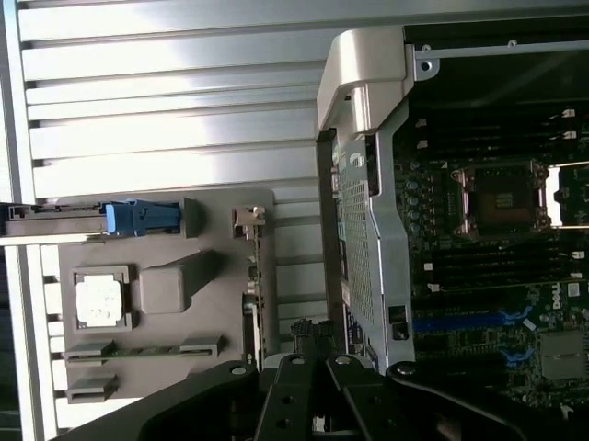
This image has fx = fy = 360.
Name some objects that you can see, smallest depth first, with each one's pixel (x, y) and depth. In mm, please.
1. gray plastic block: [169, 288]; 225 mm
2. gray plastic block: [98, 389]; 341 mm
3. gray plastic block: [87, 349]; 343 mm
4. gray plastic block: [213, 344]; 344 mm
5. gray plastic block: [193, 219]; 349 mm
6. gray plastic block: [123, 274]; 353 mm
7. computer motherboard: [492, 204]; 354 mm
8. CPU processor: [497, 201]; 354 mm
9. gray component tray: [216, 310]; 368 mm

